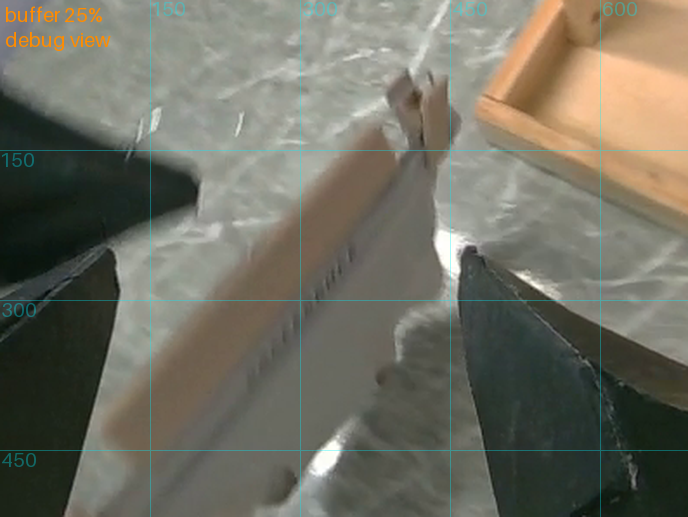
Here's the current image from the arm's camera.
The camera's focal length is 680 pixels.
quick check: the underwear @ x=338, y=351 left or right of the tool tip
right
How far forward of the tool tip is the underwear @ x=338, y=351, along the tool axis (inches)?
approx. 3.1 in
